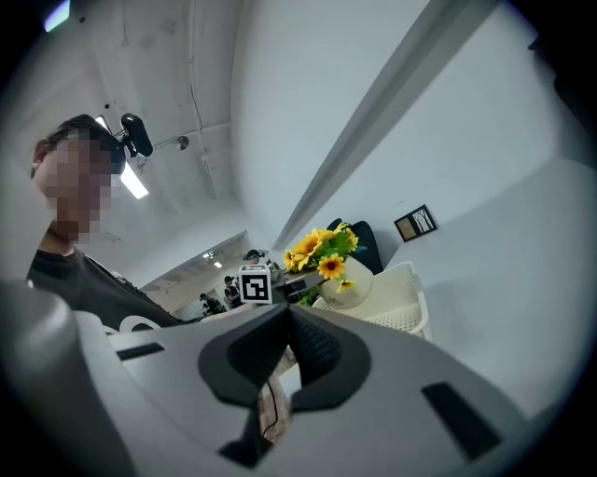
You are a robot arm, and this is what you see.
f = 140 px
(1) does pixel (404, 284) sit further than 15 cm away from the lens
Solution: Yes
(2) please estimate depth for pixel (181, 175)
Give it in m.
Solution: Roughly 1.821 m.
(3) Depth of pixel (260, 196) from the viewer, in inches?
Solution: That's 71.8 in.
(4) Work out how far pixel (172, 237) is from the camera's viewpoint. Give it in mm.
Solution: Maybe 2187 mm.
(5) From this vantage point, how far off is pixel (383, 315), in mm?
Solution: 356 mm from the camera.
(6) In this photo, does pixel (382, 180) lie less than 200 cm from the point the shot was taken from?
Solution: Yes
